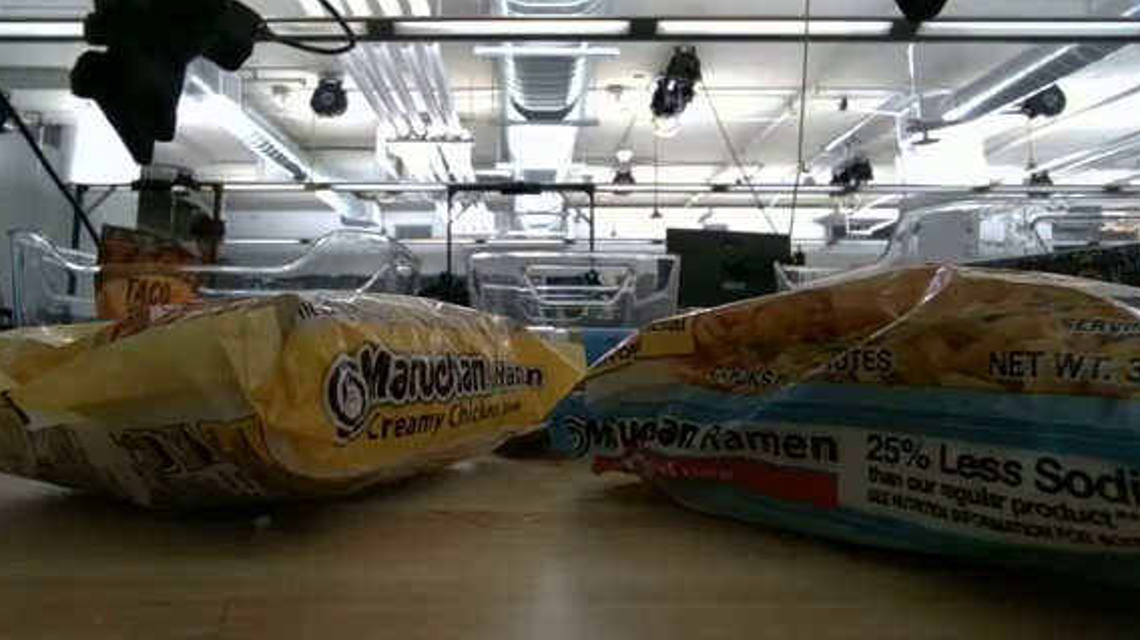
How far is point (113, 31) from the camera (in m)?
0.430
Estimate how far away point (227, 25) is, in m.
0.507
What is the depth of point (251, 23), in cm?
52.1
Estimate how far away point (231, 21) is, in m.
0.509
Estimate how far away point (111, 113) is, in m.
0.489
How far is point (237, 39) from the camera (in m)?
0.511
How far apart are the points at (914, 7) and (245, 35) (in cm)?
48.9
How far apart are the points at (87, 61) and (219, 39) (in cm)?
10.4
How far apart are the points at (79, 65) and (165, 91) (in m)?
0.111
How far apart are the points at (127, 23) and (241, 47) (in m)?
0.104
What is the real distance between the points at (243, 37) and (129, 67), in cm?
10.2
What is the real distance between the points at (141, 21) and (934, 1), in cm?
52.1
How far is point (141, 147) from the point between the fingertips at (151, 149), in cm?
2.8
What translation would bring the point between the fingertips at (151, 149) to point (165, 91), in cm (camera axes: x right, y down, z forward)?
2.3, -3.6, -2.3
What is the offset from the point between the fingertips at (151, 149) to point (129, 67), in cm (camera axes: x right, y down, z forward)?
0.8, -4.7, -4.0
